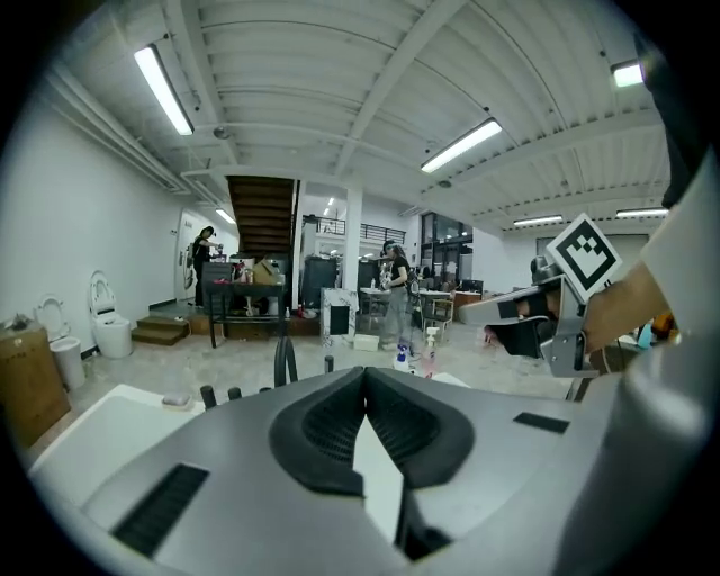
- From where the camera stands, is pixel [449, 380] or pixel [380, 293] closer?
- Pixel [449, 380].
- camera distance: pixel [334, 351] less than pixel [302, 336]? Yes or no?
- Yes.
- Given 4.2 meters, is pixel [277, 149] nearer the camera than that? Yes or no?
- Yes.
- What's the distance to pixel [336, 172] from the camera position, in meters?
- 2.39 meters.
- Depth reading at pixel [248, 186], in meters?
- 2.52 meters.
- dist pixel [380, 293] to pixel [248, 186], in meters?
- 3.11 meters.
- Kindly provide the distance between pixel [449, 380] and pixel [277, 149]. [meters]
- 3.20 meters.
